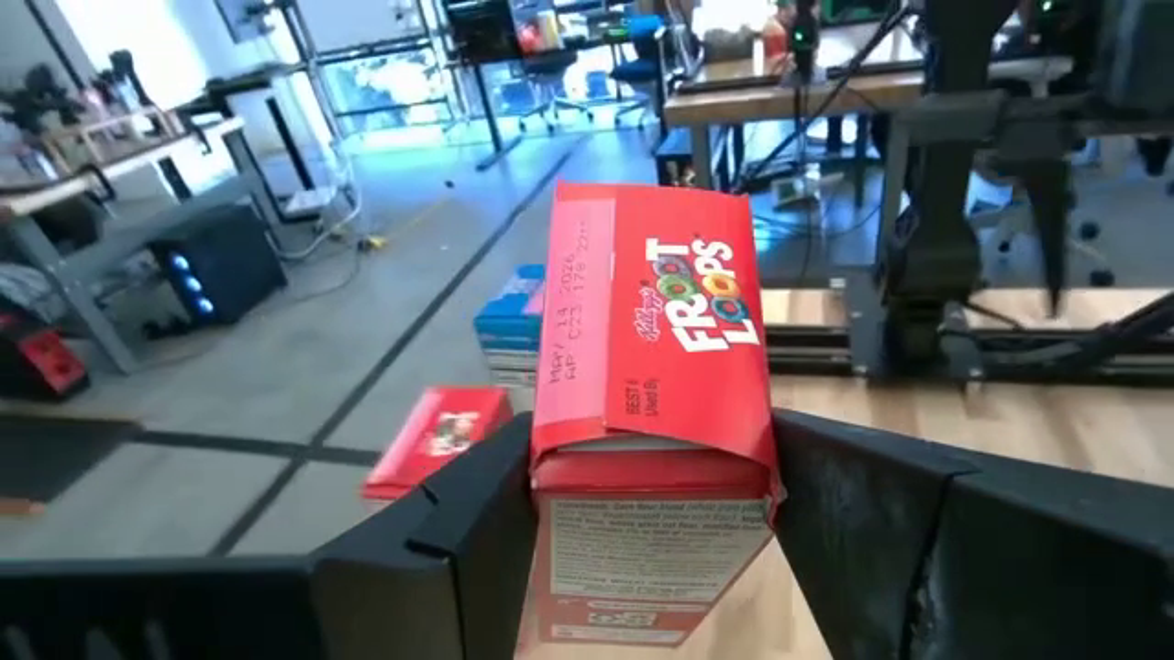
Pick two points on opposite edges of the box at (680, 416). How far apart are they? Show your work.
Actual span ≈ 3.8 cm
Endpoints: (534, 416), (769, 416)
Span in pixels = 769 - 534 = 235 px
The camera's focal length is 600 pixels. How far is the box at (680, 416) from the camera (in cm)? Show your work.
Depth = focal length × actual span / span in pixels = 600 × 3.8 / 235 = 9.7 cm
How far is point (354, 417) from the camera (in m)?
2.19
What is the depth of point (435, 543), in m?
0.06
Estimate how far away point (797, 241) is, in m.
2.63
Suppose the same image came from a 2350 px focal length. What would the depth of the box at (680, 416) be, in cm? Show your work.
Depth = focal length × actual span / span in pixels = 2350 × 3.8 / 235 = 38.0 cm
